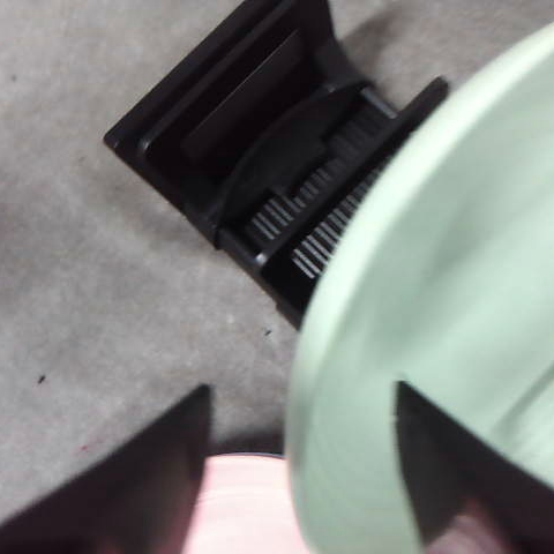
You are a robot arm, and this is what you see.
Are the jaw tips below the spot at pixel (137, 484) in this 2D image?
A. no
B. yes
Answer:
A
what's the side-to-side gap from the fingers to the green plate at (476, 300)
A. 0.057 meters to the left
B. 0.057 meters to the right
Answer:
B
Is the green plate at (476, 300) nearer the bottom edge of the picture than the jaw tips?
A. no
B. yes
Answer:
A
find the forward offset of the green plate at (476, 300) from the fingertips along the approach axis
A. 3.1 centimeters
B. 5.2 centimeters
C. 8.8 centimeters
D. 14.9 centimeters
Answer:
B
